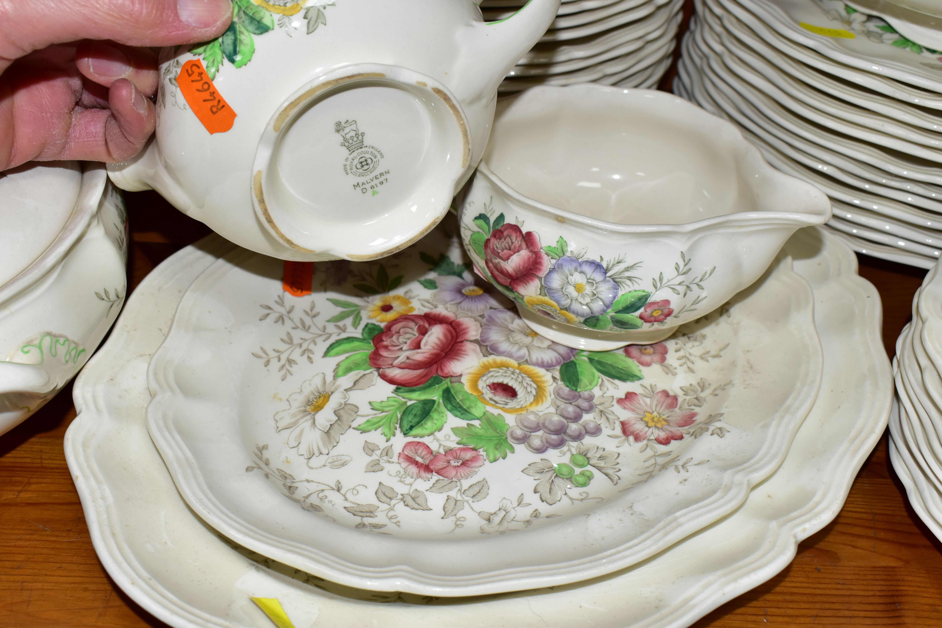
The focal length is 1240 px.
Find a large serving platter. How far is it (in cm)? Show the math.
Pixel: (454, 435)
Edge pixels: (148, 416), (798, 426)
Size in pixels = √((798 - 148)² + (426 - 416)²) = 650 px
True size ≈ 30.3 cm
Distance = focal length × true size / size in pixels = 1240 × 30.3 / 650 = 57.8 cm
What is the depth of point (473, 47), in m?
0.515
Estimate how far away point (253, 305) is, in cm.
62.9
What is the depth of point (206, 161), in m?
0.507
